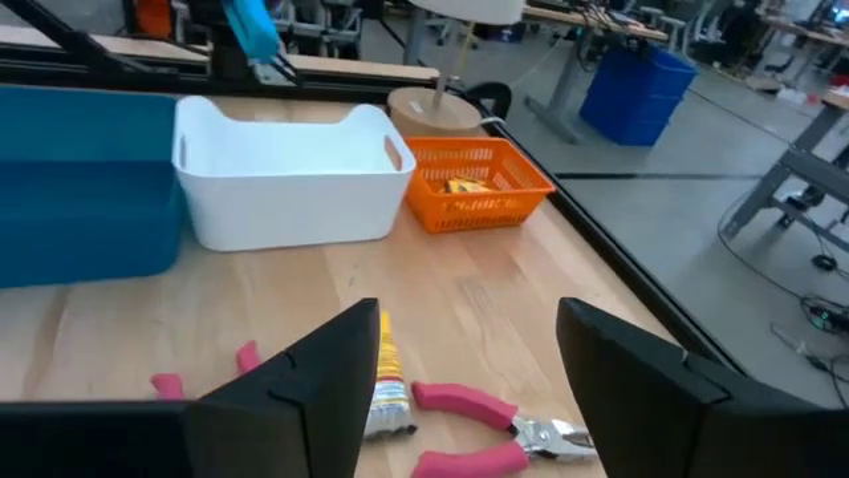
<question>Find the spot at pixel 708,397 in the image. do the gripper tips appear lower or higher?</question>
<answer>Higher.</answer>
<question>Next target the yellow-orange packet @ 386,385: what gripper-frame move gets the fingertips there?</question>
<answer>Left by 3.8 centimetres; down by 13.5 centimetres; forward by 13.6 centimetres.</answer>
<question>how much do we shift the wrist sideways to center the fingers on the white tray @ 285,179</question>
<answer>Left by 12.1 centimetres.</answer>
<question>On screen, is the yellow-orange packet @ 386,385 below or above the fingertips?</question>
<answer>Below.</answer>
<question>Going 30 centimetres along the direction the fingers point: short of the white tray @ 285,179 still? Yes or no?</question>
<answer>No.</answer>
